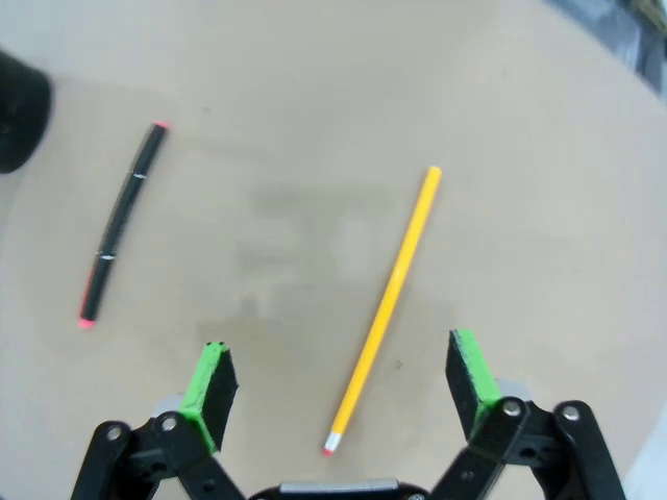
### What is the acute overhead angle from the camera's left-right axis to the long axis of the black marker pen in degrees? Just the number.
66

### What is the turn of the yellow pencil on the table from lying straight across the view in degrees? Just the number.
70

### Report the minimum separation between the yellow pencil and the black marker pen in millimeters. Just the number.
150

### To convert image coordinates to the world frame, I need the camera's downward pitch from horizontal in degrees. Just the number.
85

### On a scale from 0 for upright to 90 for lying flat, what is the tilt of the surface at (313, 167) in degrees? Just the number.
90

